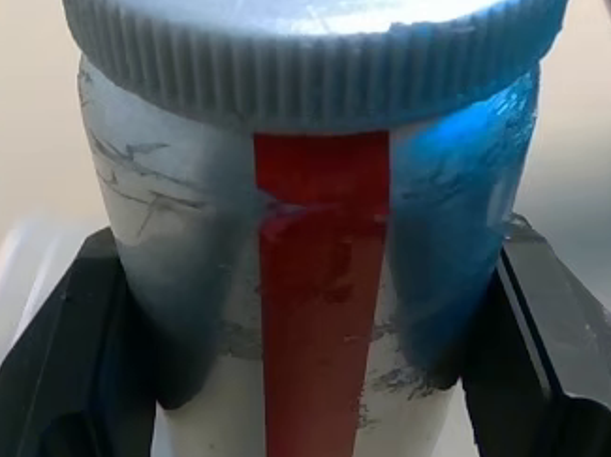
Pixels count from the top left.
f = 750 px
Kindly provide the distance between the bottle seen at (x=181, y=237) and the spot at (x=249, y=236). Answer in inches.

0.3 inches

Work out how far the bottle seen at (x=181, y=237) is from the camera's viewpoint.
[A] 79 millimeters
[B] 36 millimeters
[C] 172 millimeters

A

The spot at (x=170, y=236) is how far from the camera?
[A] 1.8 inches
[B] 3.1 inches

B

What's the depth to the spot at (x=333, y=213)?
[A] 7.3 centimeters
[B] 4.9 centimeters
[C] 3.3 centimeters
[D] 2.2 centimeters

A

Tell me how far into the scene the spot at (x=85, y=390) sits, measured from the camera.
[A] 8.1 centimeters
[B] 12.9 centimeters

A

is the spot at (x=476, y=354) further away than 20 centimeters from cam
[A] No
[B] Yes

A

